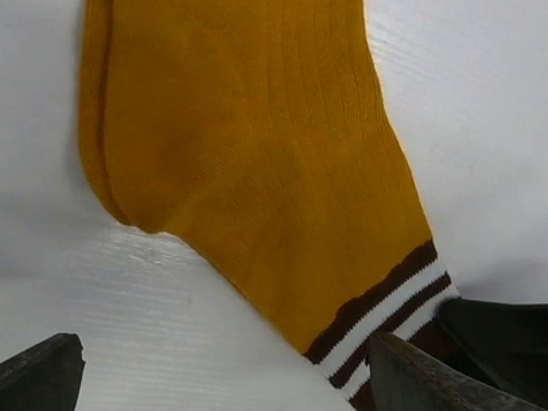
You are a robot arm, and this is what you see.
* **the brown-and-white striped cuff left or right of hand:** right
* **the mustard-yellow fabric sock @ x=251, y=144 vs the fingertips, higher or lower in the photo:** higher
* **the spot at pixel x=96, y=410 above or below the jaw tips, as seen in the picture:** below
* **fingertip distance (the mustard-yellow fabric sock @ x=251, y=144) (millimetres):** 69
